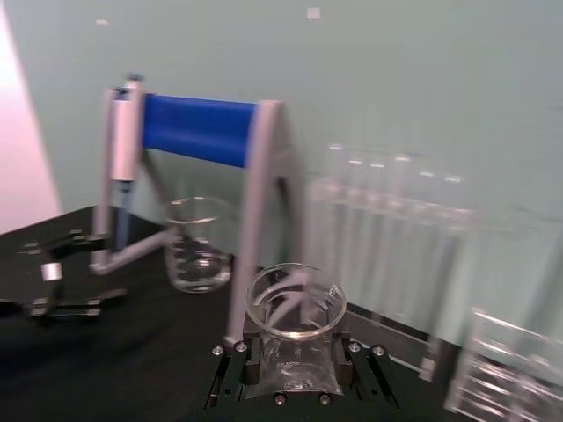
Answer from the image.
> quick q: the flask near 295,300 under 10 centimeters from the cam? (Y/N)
N
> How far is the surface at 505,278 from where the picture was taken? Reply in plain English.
It's about 35.6 centimeters away.
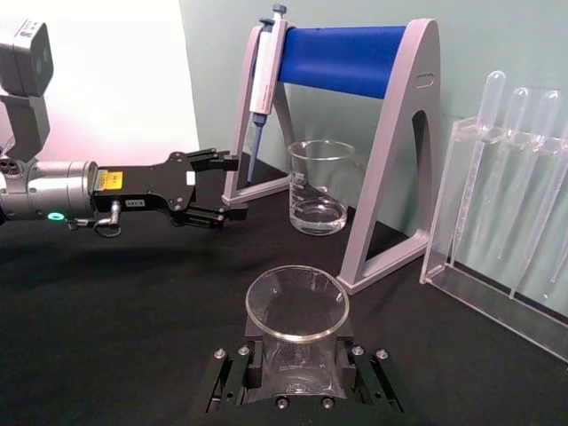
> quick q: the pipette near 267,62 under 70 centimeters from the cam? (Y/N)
Y
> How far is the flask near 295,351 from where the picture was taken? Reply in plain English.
It's about 14.1 centimeters away.
